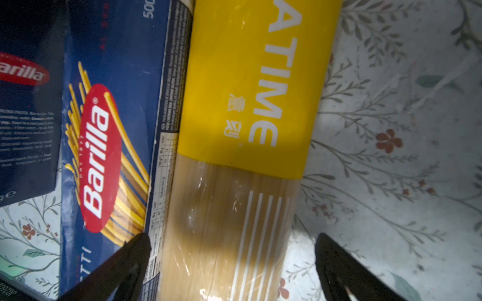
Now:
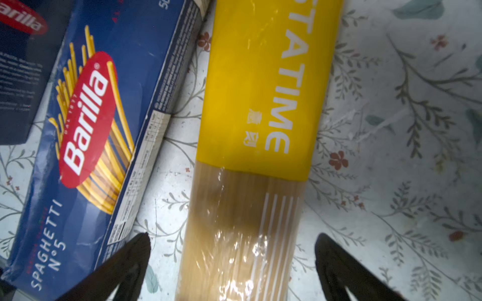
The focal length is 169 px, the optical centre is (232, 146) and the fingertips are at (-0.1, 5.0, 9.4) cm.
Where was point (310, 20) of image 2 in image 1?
out of view
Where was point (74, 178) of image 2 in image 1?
[97, 222]
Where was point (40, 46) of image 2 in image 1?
[46, 95]
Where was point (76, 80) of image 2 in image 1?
[80, 120]
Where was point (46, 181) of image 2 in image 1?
[74, 228]
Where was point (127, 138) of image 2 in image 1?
[140, 168]
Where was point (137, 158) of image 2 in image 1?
[154, 188]
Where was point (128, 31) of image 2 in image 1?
[119, 54]
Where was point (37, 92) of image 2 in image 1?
[54, 139]
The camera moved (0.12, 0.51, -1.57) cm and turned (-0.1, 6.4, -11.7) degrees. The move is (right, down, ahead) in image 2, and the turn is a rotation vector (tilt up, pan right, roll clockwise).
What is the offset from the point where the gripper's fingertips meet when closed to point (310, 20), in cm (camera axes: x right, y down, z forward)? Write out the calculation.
In image 1: out of view, so can't triangulate
Estimated depth ≈ 10.0 cm
Right of the camera ≈ 4.7 cm
Down from the camera ≈ -7.0 cm
Offset = (right, down, depth) − fingertips = (4.7, -7.0, 10.0) − (-0.1, 5.0, 9.4) = (4.8, -12.0, 0.6) cm
Between the fingers? no
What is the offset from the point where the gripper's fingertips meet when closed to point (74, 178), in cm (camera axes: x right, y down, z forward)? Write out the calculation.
In image 1: (97, 222)
Lens distortion: small
Without the rotation = (97, 222) rotated by (0.1, -6.4, 11.7) degrees = (48, 196)
Disparity in x = 48 − 74 = -26 px
Pixels from centre = 48 − 232 = -184 px
Depth = (focal length × move right − pixels from centre × move ahead) ÷ disparity = (169 × 0.12 − (-184) × (-1.57)) ÷ (-26) = (20.28 − 288.88) ÷ (-26) = -268.6 ÷ (-26) = 10.3 cm
Right of the camera ≈ -9.6 cm
Down from the camera ≈ 1.8 cm
Offset = (right, down, depth) − fingertips = (-9.6, 1.8, 10.3) − (-0.1, 5.0, 9.4) = (-9.5, -3.2, 0.9) cm
Between the fingers? no
